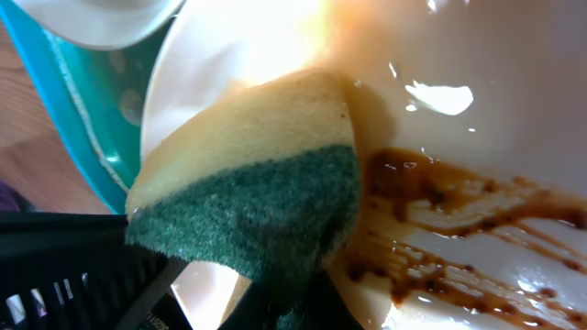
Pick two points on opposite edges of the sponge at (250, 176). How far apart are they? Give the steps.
Real size ≈ 4.9 cm
Endpoints: (225, 265), (280, 78)
Size in pixels = √((280 - 225)² + (265 - 78)²) = 195 px
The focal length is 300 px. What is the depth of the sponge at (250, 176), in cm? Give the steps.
Depth = focal length · real size / size in pixels = 300 · 4.9 / 195 = 7.5 cm
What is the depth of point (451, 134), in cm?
6.8
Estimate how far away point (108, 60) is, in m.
0.14
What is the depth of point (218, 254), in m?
0.07
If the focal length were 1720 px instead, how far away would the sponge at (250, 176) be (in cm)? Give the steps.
Depth = focal length · real size / size in pixels = 1720 · 4.9 / 195 = 43.2 cm
